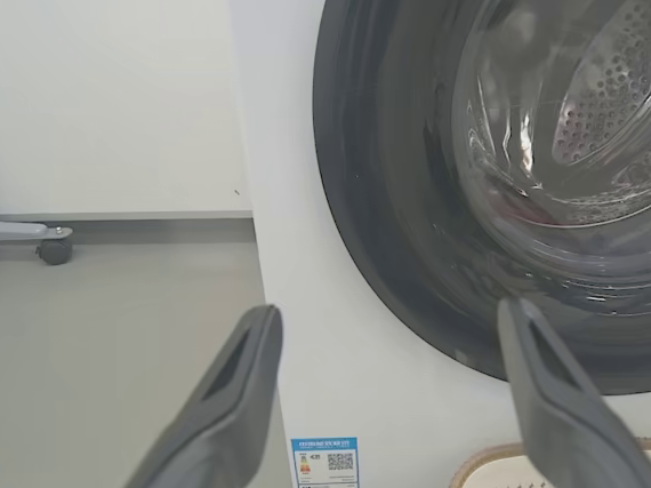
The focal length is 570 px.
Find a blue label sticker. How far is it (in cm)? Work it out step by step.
Location: (324, 456)
Edge pixels: (294, 473), (357, 468)
Size in pixels = √((357 - 294)² + (473 - 468)²) = 63 px
Physical size ≈ 6.3 cm
Depth = focal length · physical size / size in pixels = 570 · 6.3 / 63 = 57.0 cm
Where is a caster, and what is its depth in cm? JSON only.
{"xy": [55, 250], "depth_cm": 100.5}
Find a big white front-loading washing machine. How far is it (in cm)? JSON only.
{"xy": [629, 36], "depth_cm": 41.5}
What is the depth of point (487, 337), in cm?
44.9
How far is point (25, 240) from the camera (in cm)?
101.1
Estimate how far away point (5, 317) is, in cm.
88.0
